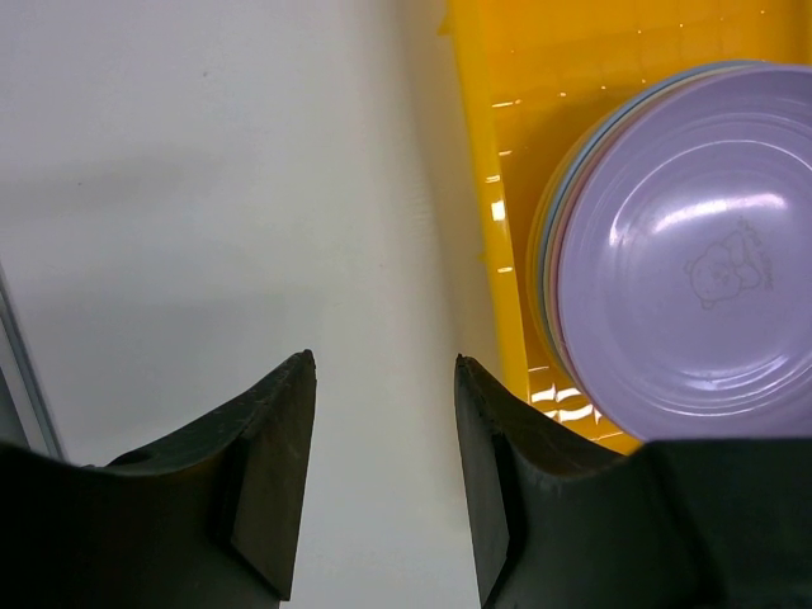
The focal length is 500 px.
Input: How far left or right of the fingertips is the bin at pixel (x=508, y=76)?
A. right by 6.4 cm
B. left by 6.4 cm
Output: A
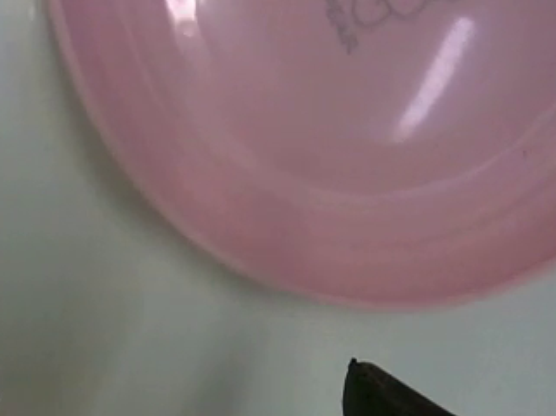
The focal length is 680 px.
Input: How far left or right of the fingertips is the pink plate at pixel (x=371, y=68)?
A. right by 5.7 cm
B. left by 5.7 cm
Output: A
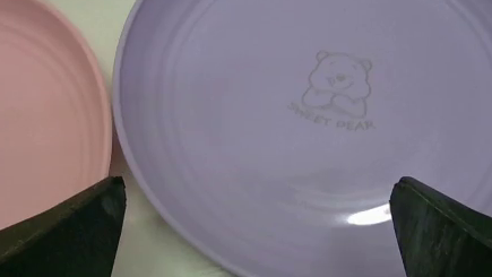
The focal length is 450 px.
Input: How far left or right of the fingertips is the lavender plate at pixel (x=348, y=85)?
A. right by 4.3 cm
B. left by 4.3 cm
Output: A
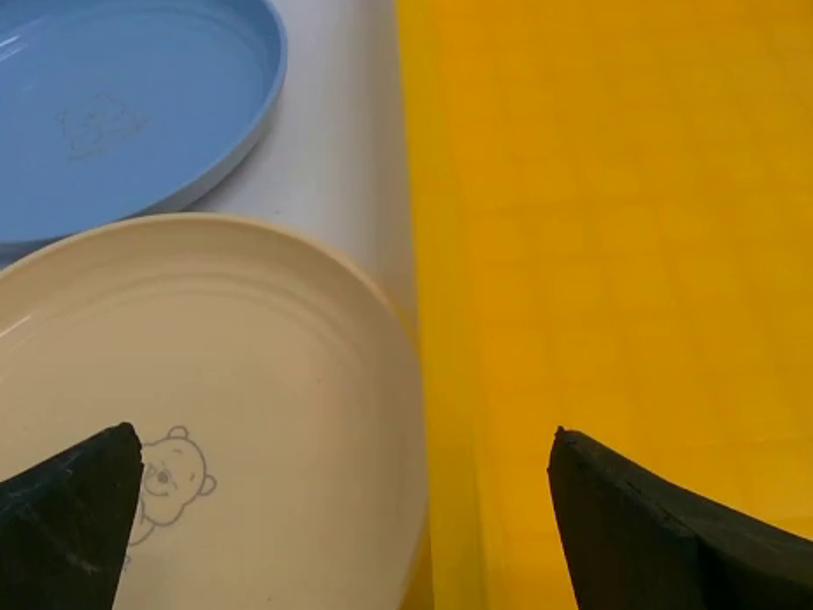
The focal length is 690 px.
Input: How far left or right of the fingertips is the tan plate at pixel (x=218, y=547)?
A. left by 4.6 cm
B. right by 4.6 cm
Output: A
